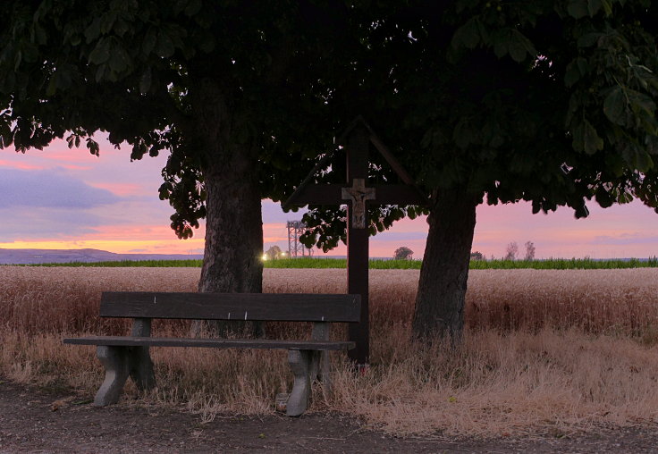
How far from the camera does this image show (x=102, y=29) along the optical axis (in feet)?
18.4

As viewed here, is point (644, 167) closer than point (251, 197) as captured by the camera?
Yes

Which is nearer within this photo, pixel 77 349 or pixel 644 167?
pixel 644 167

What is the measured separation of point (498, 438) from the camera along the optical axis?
17.3 ft

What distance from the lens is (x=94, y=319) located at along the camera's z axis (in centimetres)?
1129

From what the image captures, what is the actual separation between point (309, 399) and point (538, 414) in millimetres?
2026

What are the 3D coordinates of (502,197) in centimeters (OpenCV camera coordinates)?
(184, -31, 698)

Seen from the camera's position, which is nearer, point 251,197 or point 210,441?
point 210,441

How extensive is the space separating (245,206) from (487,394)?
4.28m

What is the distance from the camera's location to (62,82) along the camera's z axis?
615cm

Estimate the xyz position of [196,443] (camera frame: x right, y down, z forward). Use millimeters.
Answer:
(-1040, 1699, 5176)

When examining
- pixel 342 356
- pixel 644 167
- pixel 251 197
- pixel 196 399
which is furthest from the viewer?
pixel 251 197

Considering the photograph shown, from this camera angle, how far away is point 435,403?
5883mm

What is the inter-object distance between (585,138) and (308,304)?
2.87 m

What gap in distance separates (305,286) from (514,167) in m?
7.27

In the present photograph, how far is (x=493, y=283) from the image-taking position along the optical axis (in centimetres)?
1297

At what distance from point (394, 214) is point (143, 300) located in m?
5.77

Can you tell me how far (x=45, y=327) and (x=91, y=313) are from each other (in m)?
0.88

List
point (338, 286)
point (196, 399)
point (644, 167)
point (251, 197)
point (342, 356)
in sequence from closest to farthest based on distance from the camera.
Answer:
point (644, 167) → point (196, 399) → point (342, 356) → point (251, 197) → point (338, 286)

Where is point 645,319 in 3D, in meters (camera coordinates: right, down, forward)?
(5.66, 1.65, 11.80)

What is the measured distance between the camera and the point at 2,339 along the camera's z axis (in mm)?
9328

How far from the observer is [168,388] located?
683 cm

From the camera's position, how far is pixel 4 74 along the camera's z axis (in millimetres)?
6699
